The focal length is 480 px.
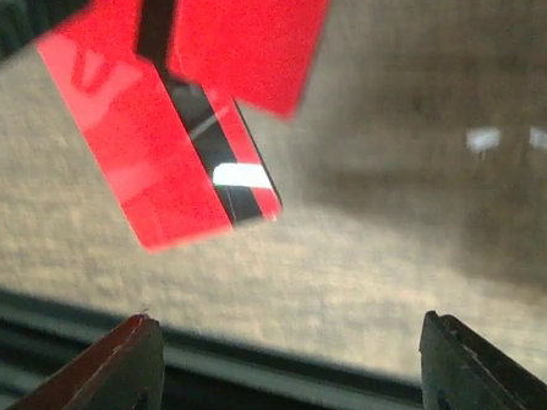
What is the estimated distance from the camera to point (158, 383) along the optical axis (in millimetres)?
102

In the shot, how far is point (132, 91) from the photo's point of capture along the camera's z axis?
0.433 feet

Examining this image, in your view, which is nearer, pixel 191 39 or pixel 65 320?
pixel 191 39

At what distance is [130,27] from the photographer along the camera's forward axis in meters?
0.123

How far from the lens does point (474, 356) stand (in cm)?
7.5

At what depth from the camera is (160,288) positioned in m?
0.161

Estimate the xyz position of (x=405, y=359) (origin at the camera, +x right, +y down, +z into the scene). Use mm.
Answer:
(36, 42, 131)

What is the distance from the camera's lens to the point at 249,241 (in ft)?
0.450

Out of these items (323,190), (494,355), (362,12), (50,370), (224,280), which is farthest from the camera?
(50,370)

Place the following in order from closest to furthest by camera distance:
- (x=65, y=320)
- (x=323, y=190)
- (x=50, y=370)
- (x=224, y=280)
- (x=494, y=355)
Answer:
(x=494, y=355) → (x=323, y=190) → (x=224, y=280) → (x=65, y=320) → (x=50, y=370)

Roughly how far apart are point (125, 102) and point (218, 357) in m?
0.089

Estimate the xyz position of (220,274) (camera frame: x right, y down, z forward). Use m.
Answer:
(-0.016, 0.021, 0.147)

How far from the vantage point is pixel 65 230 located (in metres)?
0.170

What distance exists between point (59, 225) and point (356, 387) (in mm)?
113

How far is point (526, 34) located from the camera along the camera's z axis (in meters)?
0.088

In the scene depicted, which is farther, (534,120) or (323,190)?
(323,190)

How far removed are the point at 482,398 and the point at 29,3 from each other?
0.109 meters

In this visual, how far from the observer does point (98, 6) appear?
0.410 feet

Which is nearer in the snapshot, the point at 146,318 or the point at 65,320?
the point at 146,318

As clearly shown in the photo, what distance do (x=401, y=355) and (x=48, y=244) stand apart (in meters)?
0.128

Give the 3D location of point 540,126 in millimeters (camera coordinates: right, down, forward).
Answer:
(54, -16, 94)

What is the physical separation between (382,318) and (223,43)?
8.3 cm
